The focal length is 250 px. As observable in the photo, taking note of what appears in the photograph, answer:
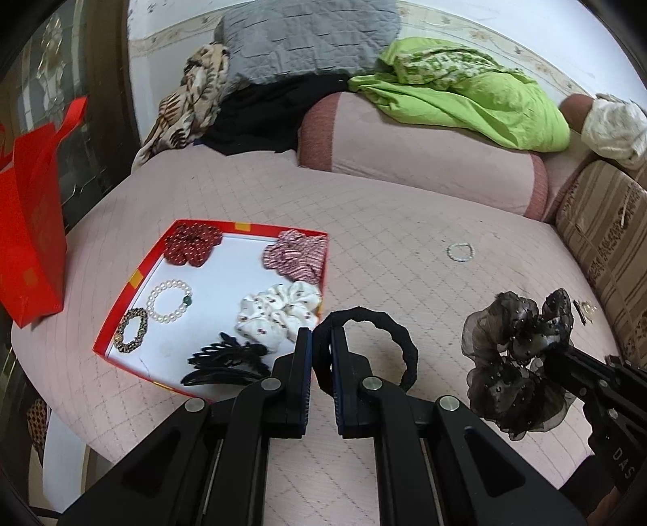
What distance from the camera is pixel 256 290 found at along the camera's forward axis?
12.34 inches

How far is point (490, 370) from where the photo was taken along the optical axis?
0.387ft

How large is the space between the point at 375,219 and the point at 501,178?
0.45 m

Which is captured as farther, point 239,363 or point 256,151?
point 256,151

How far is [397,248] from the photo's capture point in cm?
40.5

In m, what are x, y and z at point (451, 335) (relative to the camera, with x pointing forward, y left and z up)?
(0.290, -0.171, -0.086)

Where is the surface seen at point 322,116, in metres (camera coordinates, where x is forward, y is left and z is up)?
(0.574, -0.003, 0.411)

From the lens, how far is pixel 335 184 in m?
0.55

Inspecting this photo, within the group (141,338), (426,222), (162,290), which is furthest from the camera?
(426,222)

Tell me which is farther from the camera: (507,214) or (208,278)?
(507,214)

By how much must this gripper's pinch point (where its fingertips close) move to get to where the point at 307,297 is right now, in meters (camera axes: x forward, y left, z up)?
(0.137, 0.016, 0.005)

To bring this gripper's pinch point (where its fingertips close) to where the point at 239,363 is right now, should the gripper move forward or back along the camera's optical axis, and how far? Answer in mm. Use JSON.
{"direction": "forward", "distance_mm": 83}

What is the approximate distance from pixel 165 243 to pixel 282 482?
0.35m

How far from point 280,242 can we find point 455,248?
31.8 centimetres

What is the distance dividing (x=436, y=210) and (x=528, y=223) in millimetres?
364

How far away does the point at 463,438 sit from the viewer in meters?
0.05

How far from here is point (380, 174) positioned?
24.20 inches

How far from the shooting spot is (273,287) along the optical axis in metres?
0.30

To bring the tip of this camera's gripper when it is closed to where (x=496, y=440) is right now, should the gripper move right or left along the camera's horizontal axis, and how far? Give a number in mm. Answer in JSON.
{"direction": "right", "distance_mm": 50}

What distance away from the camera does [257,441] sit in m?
0.05

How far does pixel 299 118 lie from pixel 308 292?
1.874 ft

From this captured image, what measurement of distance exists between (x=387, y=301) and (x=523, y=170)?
64.5cm

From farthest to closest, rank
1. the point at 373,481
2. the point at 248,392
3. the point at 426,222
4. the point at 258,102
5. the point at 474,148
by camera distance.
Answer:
the point at 258,102 → the point at 474,148 → the point at 426,222 → the point at 373,481 → the point at 248,392

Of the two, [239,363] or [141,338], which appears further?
[141,338]

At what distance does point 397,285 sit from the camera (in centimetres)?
34.8

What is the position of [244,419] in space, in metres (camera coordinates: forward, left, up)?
(0.061, 0.023, -0.044)

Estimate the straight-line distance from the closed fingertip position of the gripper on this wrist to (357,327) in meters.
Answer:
0.17
